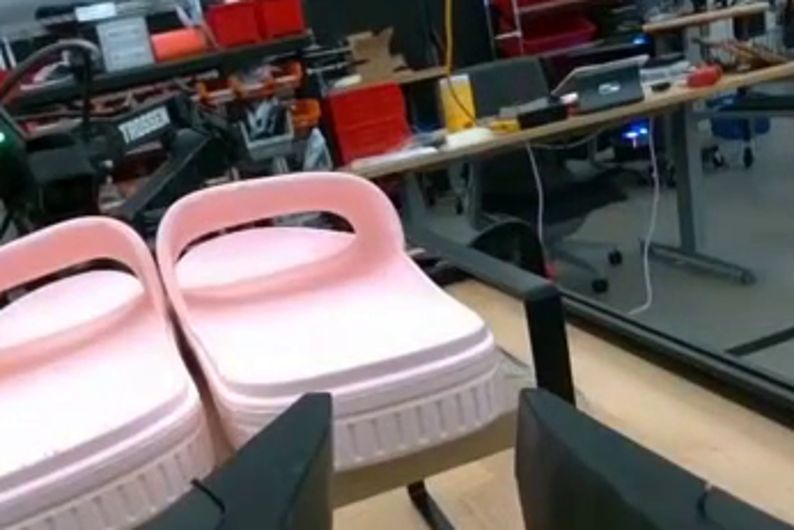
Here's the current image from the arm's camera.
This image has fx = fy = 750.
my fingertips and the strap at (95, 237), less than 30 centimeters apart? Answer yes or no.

yes

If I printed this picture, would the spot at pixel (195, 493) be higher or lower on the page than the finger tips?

lower

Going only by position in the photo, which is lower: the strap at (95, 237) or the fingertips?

the fingertips

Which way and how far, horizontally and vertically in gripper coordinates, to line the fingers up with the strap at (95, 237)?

11.7 centimeters left; 3.0 centimeters down

